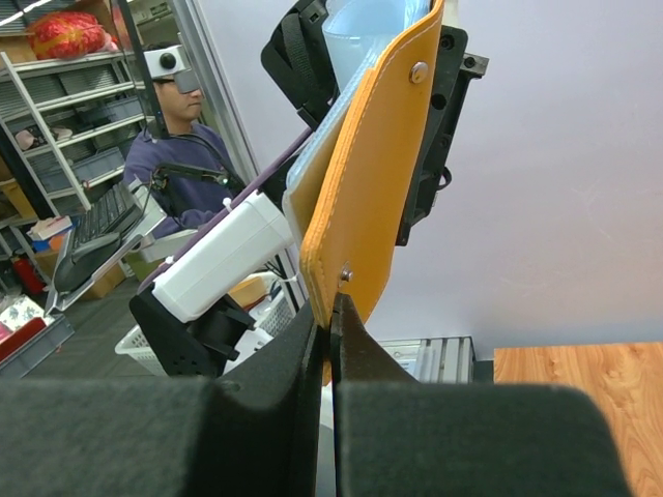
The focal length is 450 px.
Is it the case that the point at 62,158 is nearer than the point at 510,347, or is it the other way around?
the point at 510,347

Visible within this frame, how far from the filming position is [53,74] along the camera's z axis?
12.844 feet

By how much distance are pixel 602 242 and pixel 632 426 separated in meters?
0.25

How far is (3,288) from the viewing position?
3947mm

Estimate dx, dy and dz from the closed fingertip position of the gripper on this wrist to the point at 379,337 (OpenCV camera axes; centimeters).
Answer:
(9.2, 15.0, 69.8)

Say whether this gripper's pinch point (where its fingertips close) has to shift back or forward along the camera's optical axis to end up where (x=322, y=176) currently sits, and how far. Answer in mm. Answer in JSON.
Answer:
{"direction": "back", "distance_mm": 38}

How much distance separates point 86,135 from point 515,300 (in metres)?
4.20

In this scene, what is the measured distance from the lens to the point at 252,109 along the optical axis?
705 millimetres

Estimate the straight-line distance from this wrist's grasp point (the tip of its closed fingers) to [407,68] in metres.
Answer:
0.08

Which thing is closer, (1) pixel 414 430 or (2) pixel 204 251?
(1) pixel 414 430

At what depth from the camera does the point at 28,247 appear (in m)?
3.94

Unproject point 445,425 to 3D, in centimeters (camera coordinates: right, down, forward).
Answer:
(0.8, 1.3, 3.2)

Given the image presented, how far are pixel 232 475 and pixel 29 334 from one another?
12.470ft

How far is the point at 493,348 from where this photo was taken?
780 millimetres

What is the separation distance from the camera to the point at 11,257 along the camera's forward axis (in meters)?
3.84

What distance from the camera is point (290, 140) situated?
2.327ft

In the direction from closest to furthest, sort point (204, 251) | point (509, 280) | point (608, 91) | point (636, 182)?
point (204, 251)
point (608, 91)
point (636, 182)
point (509, 280)

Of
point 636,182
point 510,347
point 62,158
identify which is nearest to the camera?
point 636,182

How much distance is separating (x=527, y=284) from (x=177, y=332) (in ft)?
1.76

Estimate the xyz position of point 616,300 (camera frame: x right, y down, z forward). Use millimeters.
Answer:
(442, 81, 667)

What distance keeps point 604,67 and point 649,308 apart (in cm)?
36.8

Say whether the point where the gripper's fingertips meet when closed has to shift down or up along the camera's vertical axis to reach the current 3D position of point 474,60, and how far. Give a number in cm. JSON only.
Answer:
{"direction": "up", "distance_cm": 12.2}

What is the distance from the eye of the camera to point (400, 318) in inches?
31.98

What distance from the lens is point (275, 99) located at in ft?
2.25

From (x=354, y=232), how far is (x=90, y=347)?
11.526ft

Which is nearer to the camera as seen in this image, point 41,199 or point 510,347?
point 510,347

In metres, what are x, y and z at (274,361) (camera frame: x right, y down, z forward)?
(-0.011, 0.022, 0.089)
